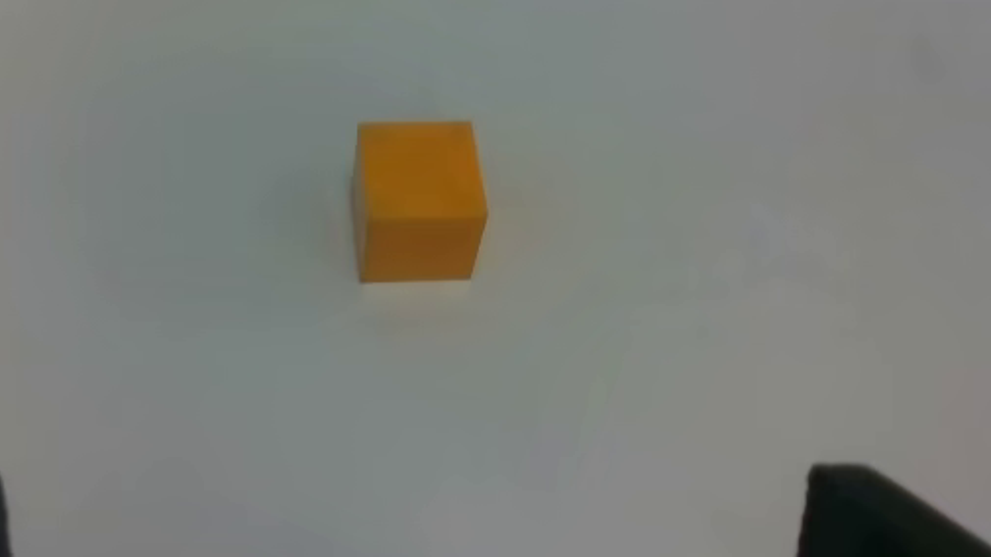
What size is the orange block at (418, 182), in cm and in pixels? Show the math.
Physical size: about 5.4 cm
Endpoints: (417, 124), (421, 279)
Apparent size = sqrt((421 - 417)^2 + (279 - 124)^2) = 155 px
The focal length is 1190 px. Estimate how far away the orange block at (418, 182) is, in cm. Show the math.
Depth = focal length * physical size / apparent size = 1190 * 5.4 / 155 = 41.5 cm
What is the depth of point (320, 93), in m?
0.469
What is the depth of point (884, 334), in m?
0.422
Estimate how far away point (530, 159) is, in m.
0.457
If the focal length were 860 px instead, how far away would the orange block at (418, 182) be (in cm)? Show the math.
Depth = focal length * physical size / apparent size = 860 * 5.4 / 155 = 30.0 cm
